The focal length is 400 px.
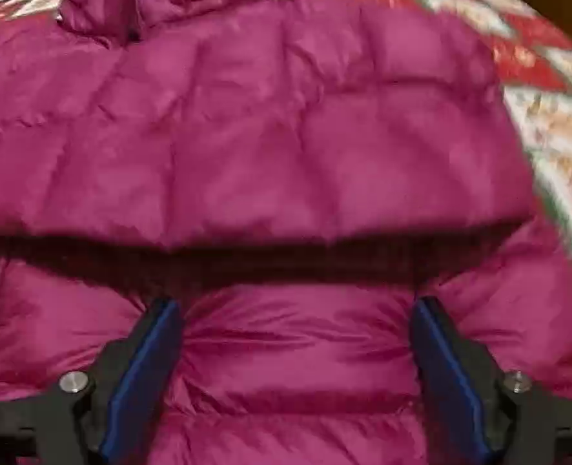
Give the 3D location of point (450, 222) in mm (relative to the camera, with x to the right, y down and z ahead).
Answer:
(49, -2, 112)

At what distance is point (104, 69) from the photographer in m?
0.177

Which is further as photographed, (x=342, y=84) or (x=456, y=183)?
(x=342, y=84)

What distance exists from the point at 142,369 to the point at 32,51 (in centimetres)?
26.7

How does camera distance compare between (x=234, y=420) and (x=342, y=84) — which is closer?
(x=234, y=420)

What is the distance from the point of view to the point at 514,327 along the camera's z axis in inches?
3.90

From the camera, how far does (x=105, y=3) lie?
22.9cm

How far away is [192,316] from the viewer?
4.39 inches

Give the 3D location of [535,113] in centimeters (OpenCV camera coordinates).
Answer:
(14.8, -6.7, 19.3)

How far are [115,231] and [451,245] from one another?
0.345ft

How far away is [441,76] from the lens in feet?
0.530

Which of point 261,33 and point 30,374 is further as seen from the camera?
point 261,33

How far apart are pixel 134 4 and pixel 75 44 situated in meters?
0.052

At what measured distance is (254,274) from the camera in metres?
0.115

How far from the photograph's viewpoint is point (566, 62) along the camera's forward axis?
25.2cm

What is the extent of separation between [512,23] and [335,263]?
1.135 feet

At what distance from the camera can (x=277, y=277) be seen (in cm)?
11.4

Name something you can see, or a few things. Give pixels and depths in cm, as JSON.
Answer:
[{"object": "magenta puffer jacket", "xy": [202, 142], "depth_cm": 13.7}]
